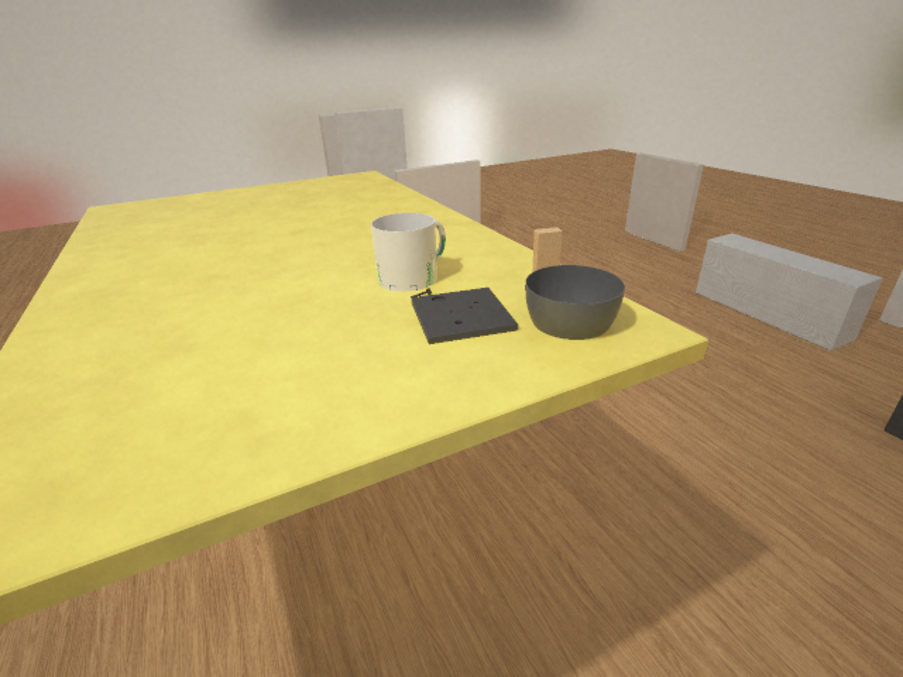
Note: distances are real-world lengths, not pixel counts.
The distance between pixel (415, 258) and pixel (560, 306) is 24 cm.
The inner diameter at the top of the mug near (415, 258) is 9 cm.
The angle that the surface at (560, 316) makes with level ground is 83 degrees.
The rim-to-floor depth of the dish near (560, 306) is 5 cm.
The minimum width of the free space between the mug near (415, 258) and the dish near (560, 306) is 16 cm.
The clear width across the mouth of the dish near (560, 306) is 12 cm.
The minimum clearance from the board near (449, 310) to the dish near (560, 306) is 2 cm.
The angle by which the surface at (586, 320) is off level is 81 degrees.
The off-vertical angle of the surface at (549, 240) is 1 degree.
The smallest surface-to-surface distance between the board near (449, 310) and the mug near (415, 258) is 4 cm.
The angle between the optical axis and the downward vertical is 60 degrees.
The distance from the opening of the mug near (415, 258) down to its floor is 9 cm.
